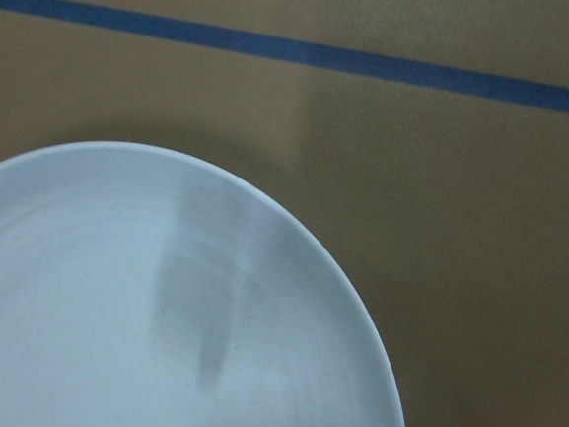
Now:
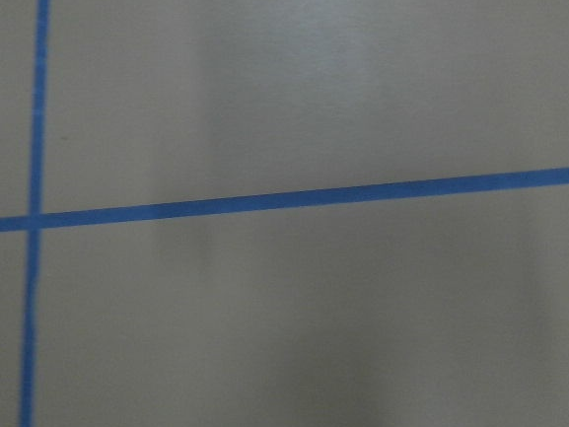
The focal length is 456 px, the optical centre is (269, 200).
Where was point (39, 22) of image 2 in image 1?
out of view
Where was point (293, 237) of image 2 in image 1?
[205, 96]
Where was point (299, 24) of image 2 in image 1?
out of view
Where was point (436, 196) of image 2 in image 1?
[423, 90]
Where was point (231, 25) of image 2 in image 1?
out of view
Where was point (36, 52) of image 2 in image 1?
out of view
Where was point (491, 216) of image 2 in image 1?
[495, 139]
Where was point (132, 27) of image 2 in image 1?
out of view
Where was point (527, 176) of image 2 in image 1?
out of view
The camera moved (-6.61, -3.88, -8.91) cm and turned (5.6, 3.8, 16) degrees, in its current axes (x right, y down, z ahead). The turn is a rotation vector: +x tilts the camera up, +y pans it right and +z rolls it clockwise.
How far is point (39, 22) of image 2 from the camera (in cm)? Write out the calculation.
In image 1: out of view, so can't triangulate
Depth ~ 33.0 cm
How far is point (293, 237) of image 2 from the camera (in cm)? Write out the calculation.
In image 1: (205, 96)
Lens distortion: small
With the camera's turn undone = (205, 96) rotated by (-5.6, -3.8, -16) degrees = (155, 166)
Parallax in x = 155 - 293 = -138 px
Pixels from centre = 155 - 269 = -114 px
Depth = (focal length * move right - pixels from centre * move ahead) / parallax = (456 * (-6.61) - (-114) * (-8.91)) / (-138) = (-3014.16 - 1015.74) / (-138) = -4029.9 / (-138) = 29.2 cm
